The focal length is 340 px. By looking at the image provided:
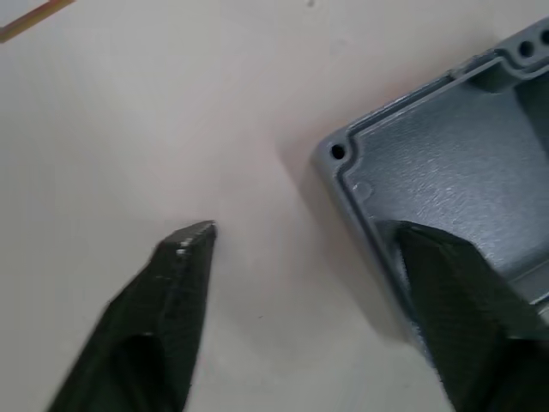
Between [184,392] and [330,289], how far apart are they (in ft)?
0.160

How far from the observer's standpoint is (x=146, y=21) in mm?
97

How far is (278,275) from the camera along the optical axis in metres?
0.101

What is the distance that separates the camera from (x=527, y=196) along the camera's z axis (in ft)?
0.344

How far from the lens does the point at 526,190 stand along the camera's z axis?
4.12 inches

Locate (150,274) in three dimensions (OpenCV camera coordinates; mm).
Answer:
(-26, 14, 69)

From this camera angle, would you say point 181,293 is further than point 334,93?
No

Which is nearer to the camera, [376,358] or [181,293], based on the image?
[181,293]

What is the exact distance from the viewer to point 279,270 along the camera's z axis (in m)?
0.101

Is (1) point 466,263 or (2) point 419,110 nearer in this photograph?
(1) point 466,263

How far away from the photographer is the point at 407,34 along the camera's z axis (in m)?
0.099

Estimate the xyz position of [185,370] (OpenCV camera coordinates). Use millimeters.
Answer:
(-18, 34, 68)

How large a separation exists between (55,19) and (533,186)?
0.152 meters

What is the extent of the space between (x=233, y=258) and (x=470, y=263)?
0.062 metres

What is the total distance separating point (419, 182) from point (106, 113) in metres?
0.095

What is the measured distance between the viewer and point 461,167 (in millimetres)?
103

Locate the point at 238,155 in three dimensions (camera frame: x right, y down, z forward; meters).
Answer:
(-0.011, -0.015, 0.100)

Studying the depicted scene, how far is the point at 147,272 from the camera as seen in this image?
69 mm

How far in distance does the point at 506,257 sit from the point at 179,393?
0.326 ft

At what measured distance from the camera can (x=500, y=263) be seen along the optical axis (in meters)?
0.102
